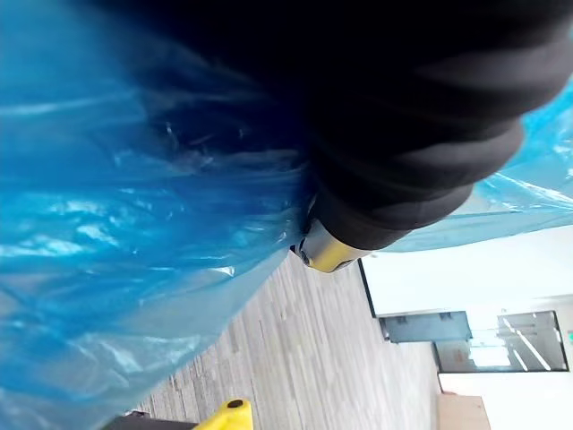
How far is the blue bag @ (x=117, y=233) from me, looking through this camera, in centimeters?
9.9 centimeters
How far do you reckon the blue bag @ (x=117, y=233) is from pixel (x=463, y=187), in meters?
0.119 meters
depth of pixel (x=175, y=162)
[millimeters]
100 millimeters
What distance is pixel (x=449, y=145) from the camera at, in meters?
0.066 meters
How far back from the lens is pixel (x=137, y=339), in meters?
0.126 meters
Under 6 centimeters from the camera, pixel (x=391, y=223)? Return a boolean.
false
